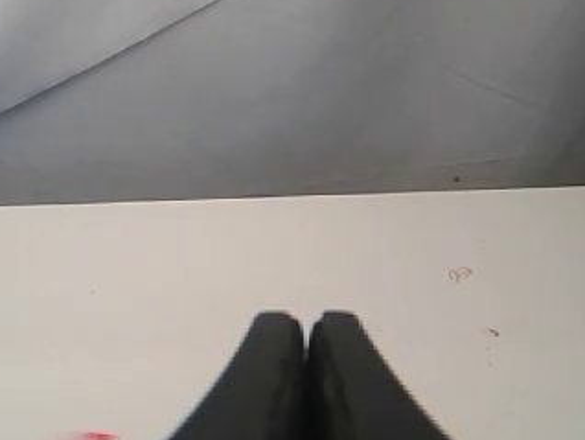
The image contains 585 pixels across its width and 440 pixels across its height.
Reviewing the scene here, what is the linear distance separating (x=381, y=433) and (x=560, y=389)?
422mm

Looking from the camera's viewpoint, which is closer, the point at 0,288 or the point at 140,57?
the point at 0,288

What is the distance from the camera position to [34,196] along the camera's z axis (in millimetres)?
998

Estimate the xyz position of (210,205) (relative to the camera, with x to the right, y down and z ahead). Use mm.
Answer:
(-63, -12, 702)

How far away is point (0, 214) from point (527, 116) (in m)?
0.525

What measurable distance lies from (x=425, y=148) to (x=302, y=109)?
136mm

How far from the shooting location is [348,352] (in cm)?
10.4

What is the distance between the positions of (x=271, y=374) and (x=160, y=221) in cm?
59.4

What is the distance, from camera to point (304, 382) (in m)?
0.101

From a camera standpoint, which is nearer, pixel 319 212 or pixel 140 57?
pixel 319 212

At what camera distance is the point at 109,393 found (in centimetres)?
50.4

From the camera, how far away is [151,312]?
57.2 centimetres

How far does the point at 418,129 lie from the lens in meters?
0.939

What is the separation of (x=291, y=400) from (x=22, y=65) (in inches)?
34.70

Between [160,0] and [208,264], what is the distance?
0.364 m

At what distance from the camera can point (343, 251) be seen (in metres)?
0.622

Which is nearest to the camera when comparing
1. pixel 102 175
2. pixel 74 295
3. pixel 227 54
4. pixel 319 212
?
pixel 74 295

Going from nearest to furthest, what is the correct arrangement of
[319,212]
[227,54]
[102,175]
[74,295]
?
[74,295] → [319,212] → [227,54] → [102,175]

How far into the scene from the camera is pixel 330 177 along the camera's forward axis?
0.970 m

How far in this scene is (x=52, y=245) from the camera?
661 mm

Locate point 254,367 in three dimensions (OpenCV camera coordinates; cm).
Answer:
(-0.4, 1.6, 9.9)

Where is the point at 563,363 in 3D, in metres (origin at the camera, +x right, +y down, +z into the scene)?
(0.147, 0.078, 0.499)

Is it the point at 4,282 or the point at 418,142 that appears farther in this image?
the point at 418,142
